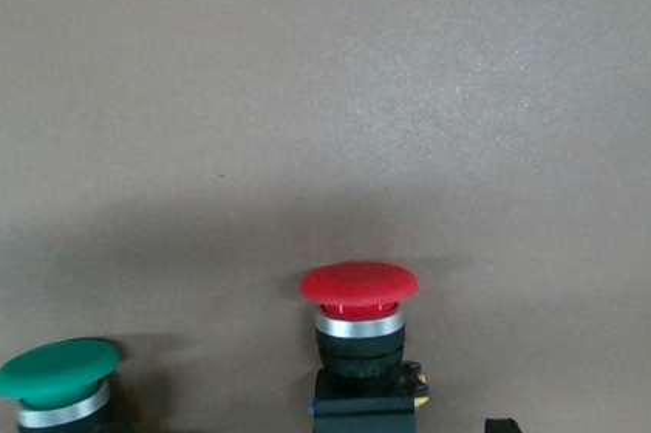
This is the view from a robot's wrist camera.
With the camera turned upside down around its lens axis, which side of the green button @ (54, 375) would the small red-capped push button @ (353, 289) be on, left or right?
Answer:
left
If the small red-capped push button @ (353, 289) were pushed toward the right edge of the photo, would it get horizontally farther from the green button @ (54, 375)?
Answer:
yes
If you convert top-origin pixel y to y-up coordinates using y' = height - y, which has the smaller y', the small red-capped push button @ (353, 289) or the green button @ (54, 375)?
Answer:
the green button
